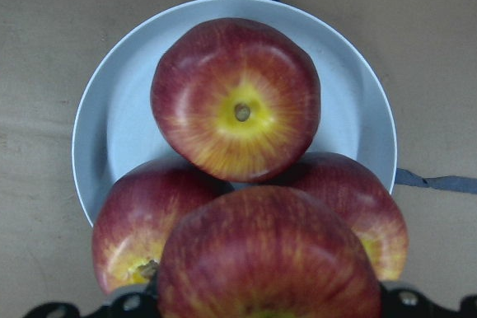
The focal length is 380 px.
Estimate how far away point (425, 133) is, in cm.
23.0
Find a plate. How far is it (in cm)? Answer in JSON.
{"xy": [116, 136], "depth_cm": 22.5}
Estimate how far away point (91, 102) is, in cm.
21.3
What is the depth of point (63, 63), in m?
0.224
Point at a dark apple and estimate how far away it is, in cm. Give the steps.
Pixel: (236, 91)
Edge pixels: (169, 49), (306, 147)
Size in pixels = √((306 - 169)² + (147 - 49)²) = 168 px
Physical size ≈ 7.4 cm
Depth = focal length · physical size / size in pixels = 380 · 7.4 / 168 = 16.7 cm
